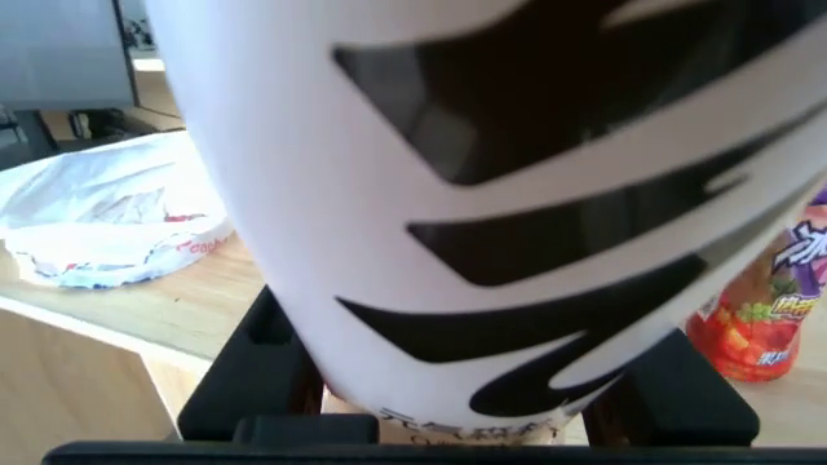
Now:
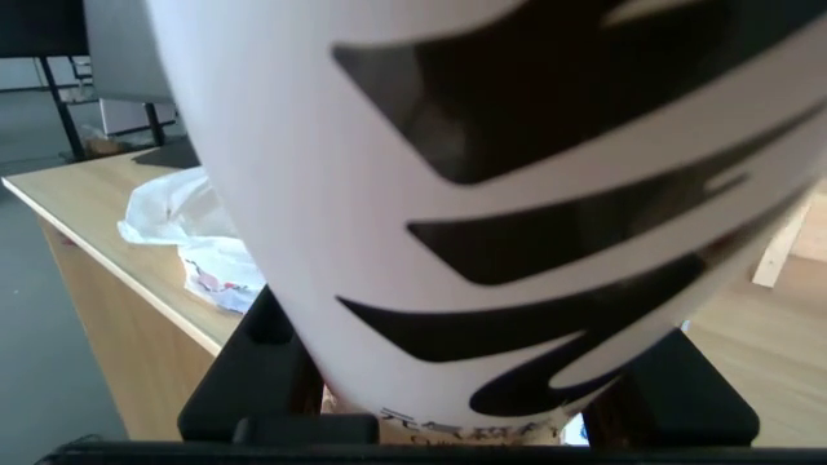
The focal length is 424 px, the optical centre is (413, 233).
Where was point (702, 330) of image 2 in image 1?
hidden
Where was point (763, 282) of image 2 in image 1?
hidden
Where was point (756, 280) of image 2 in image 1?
hidden
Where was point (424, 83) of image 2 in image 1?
on the gripper
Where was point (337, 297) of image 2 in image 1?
on the gripper
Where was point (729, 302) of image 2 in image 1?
hidden
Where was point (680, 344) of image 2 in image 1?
on the gripper
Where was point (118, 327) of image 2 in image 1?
out of view
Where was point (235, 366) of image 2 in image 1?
on the gripper
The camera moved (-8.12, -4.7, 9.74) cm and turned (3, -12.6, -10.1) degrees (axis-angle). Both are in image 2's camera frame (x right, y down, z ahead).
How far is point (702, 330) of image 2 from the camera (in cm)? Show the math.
Same point in image 1: hidden, so can't triangulate
Depth by eye ≈ 38.1 cm
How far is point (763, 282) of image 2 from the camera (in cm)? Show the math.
Same point in image 1: hidden, so can't triangulate
Depth by eye ≈ 44.8 cm
